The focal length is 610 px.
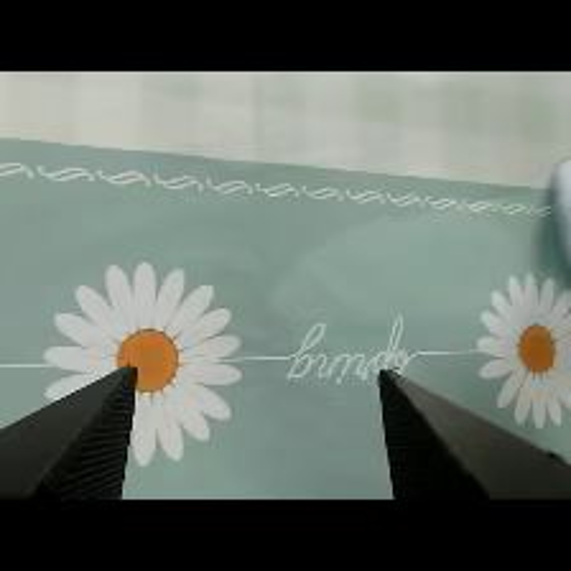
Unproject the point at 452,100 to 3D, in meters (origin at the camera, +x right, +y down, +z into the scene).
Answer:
(0.147, -0.154, 0.484)

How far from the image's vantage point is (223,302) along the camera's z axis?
15.53 inches

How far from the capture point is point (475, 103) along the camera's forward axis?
493mm

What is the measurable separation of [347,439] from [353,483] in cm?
2.9

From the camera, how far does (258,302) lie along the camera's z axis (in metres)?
0.40

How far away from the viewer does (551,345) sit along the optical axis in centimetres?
49.4

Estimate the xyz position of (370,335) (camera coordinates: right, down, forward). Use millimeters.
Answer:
(74, 28, 432)

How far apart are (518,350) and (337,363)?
0.529 ft

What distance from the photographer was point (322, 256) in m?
0.43

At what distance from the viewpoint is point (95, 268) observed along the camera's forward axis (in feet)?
1.21

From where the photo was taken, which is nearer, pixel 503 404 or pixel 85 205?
pixel 85 205

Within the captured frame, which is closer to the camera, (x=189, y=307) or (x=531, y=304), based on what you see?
(x=189, y=307)

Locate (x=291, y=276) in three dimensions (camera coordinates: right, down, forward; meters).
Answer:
(0.017, -0.013, 0.415)

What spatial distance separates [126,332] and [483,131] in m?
0.33

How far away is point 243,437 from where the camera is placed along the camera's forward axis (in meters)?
0.39

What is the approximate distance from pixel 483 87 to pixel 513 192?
0.09 metres

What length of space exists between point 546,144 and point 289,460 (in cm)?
34.4

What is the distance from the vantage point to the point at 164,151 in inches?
15.45

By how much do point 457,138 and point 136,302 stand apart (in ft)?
0.93

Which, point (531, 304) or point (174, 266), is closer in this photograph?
point (174, 266)

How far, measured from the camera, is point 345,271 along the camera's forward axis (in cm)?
43.1
